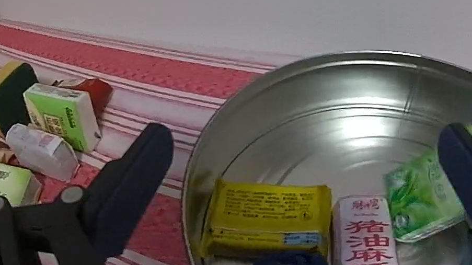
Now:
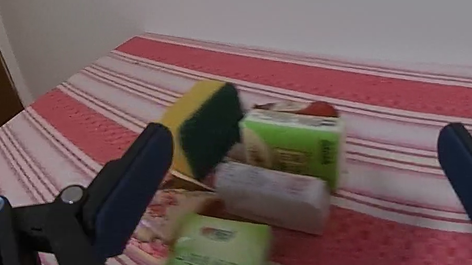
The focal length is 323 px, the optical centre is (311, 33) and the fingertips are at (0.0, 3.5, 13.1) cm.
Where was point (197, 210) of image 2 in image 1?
out of view
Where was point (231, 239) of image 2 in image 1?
[6, 178]
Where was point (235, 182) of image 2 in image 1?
[15, 138]
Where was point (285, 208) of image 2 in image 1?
[39, 158]
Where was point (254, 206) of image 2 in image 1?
[26, 157]
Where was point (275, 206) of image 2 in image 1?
[34, 157]
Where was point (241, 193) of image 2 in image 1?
[19, 147]
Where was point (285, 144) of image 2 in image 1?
[48, 111]
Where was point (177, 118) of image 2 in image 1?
out of view
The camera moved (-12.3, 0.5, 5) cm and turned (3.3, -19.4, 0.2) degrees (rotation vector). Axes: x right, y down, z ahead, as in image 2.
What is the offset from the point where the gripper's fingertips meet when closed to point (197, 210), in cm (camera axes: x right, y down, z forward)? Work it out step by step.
Match in image 1: out of view, so can't triangulate
Depth: about 17.6 cm
Right of the camera: about -7.4 cm
Down from the camera: about 11.4 cm
From the fingertips = (right, down, depth) - fingertips = (-7.4, 11.4, 17.6) - (0.0, 3.5, 13.1) = (-7.4, 7.9, 4.5) cm
Between the fingers? no
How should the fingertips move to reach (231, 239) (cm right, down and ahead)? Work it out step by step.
Match in image 1: (6, 178)
Lens distortion: too large to triangulate
Depth: about 14.9 cm
Right of the camera: about -4.5 cm
Down from the camera: about 11.4 cm
From the fingertips = (right, down, depth) - fingertips = (-4.5, 11.4, 14.9) - (0.0, 3.5, 13.1) = (-4.5, 7.9, 1.8) cm
Between the fingers? no
